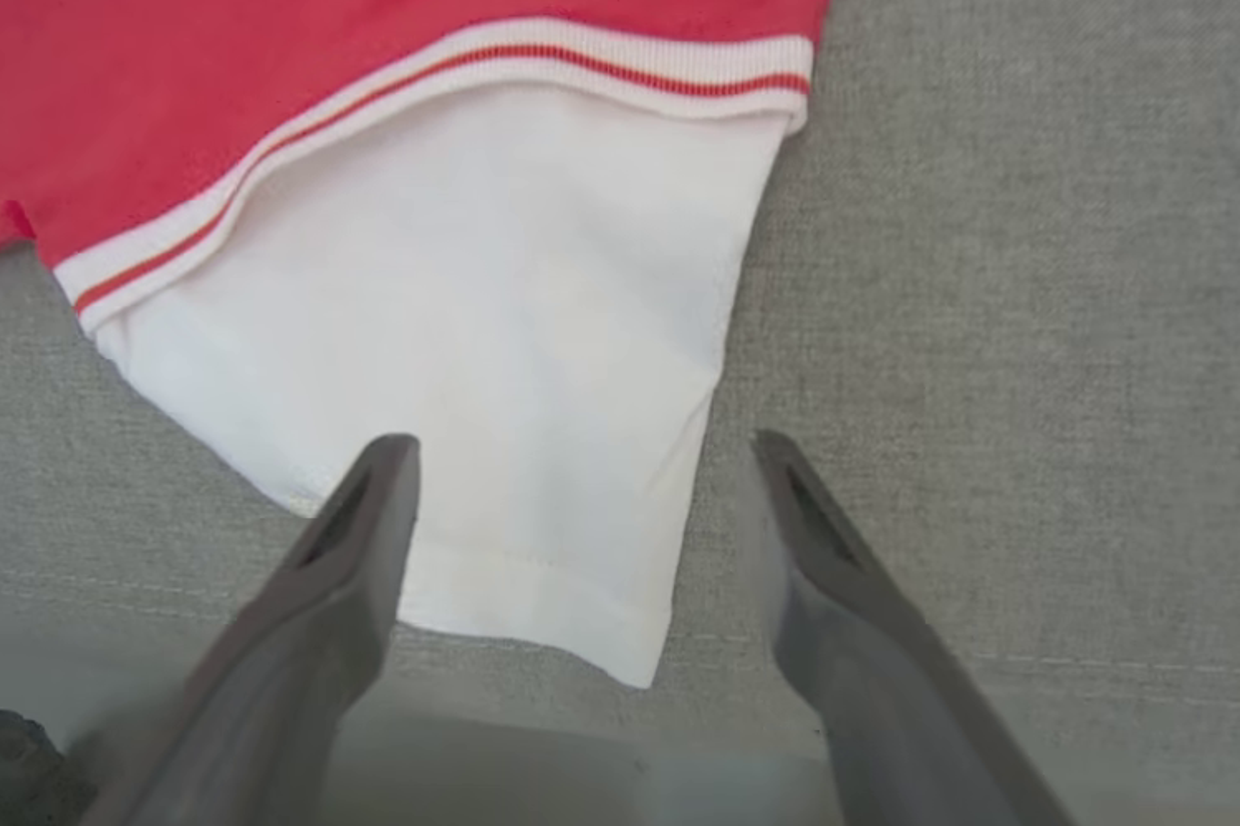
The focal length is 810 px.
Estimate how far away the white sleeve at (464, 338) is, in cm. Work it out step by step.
Physical span ≈ 10.9 cm
Edges: (194, 271), (708, 400)
Apparent span = √((708 - 194)² + (400 - 271)²) = 530 px
Distance = focal length · physical span / apparent span = 810 · 10.9 / 530 = 16.7 cm
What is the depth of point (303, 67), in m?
0.163
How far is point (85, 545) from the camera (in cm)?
19.7
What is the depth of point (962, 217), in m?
0.139
